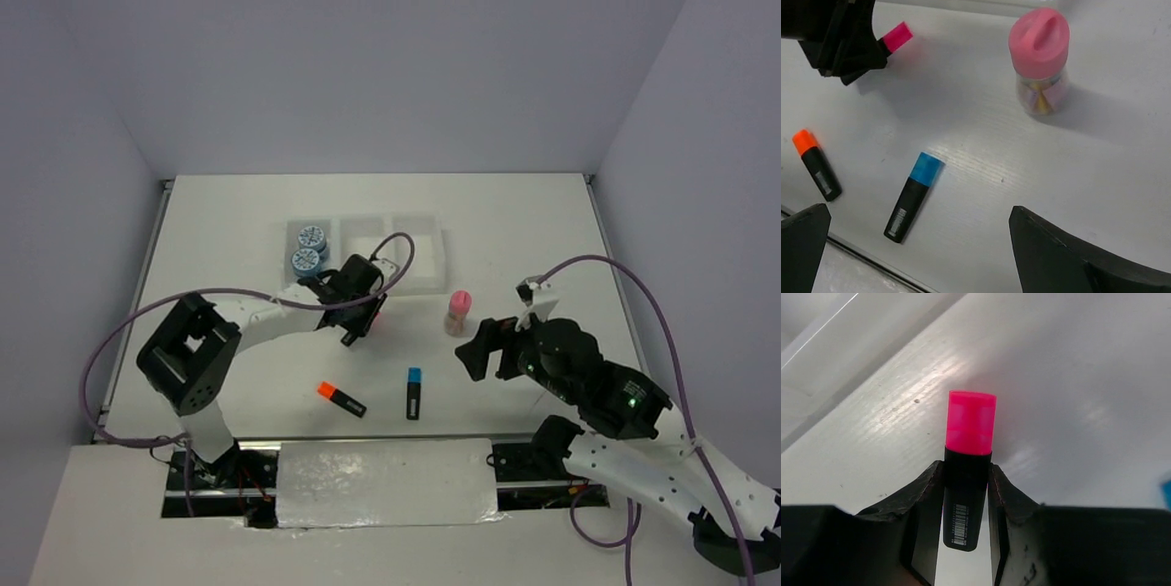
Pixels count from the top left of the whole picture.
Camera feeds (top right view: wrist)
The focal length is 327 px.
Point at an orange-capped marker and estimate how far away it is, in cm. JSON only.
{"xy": [817, 164], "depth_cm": 41.6}
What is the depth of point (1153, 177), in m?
0.292
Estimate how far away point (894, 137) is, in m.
0.396
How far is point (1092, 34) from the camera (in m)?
0.331
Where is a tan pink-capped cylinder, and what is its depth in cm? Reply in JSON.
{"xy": [1039, 57], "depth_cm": 22.3}
